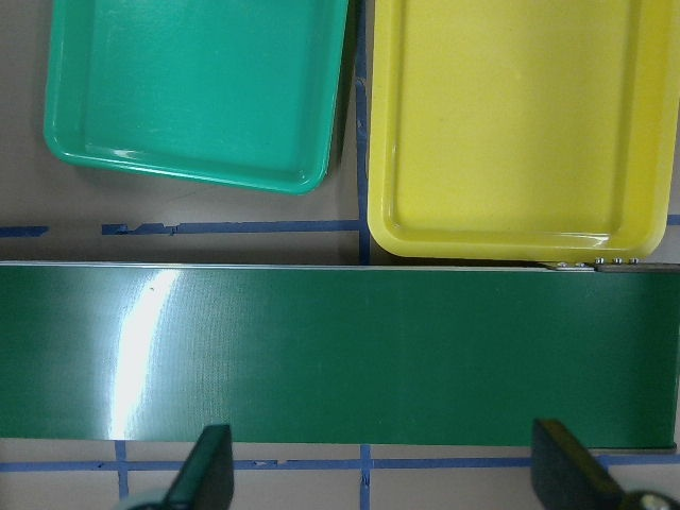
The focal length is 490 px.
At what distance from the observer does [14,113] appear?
45.9cm

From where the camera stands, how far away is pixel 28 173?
0.47 m

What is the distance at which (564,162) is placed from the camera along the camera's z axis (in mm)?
455

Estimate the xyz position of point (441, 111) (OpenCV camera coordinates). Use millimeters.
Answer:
(91, -132, 451)

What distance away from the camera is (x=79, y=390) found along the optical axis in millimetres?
412

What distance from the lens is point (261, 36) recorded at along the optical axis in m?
0.45

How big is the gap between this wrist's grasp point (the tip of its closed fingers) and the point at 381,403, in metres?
0.26

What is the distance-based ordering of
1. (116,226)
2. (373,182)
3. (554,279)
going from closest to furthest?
1. (554,279)
2. (373,182)
3. (116,226)

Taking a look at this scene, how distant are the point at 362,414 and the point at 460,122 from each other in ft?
0.90

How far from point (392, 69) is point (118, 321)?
0.32 metres

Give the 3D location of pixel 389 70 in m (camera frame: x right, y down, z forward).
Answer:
(0.041, -0.160, 0.428)

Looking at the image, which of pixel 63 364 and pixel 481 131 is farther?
pixel 481 131

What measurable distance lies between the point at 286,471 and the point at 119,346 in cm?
20.8

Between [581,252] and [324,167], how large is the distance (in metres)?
0.24

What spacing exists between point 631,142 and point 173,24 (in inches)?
16.88

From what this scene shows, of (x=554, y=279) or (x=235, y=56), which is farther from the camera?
(x=235, y=56)

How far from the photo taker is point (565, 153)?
45.4 cm

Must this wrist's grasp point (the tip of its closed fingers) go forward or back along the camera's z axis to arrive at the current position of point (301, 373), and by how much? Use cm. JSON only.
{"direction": "forward", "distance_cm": 24.8}

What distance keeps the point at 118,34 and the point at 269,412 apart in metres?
0.36

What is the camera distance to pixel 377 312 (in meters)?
0.40

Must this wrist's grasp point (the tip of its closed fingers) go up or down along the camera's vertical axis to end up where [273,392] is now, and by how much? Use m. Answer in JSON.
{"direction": "down", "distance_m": 0.056}

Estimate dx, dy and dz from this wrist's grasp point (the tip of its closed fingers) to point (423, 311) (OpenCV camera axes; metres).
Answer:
(0.054, -0.011, 0.242)

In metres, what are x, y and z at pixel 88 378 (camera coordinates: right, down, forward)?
(-0.211, 0.103, 0.411)

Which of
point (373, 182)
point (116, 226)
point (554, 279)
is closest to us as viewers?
point (554, 279)

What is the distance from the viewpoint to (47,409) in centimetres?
41.4

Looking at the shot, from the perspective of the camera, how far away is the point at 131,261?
47.2 centimetres
